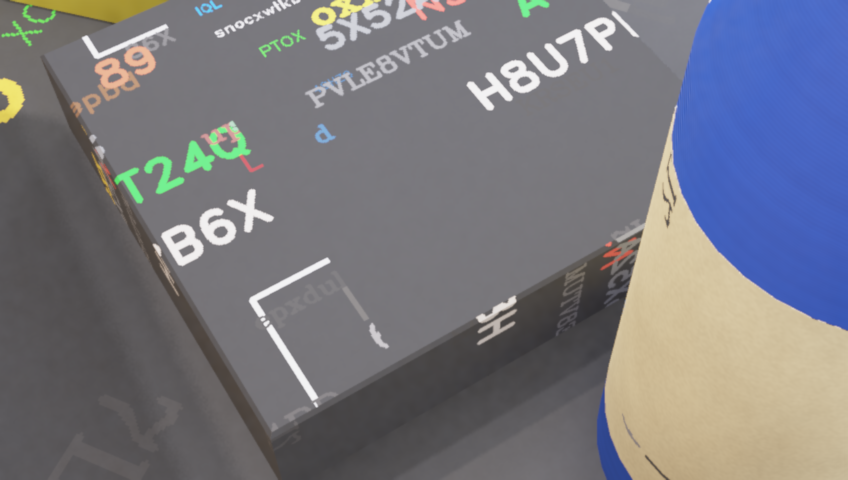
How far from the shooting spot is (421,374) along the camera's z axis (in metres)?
0.224

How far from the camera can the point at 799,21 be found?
130 millimetres

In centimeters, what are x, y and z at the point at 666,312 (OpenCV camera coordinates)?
(3.5, 1.0, 17.2)

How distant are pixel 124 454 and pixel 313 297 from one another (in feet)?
0.167

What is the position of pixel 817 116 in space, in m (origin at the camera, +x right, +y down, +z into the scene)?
(0.043, -0.013, 0.129)

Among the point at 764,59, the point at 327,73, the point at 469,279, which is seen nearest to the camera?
the point at 764,59

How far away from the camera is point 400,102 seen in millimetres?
249

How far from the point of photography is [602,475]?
9.10 inches

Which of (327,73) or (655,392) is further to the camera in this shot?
(327,73)

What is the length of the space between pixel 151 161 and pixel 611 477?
0.361 feet

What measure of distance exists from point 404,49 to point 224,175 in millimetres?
49

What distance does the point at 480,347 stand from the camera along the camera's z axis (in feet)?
0.753

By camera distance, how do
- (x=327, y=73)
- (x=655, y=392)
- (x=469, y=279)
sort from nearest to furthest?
(x=655, y=392), (x=469, y=279), (x=327, y=73)

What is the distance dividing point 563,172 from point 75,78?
10.5 centimetres

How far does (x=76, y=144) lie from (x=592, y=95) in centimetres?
11.9

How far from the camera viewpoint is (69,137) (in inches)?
10.96

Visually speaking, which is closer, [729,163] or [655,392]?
[729,163]

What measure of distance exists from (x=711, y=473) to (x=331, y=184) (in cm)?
9.3

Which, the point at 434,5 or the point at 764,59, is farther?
the point at 434,5

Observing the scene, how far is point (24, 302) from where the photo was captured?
0.833 feet

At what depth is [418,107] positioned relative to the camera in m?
0.248

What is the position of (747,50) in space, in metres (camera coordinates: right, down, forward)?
(0.037, -0.022, 0.137)

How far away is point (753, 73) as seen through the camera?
136mm
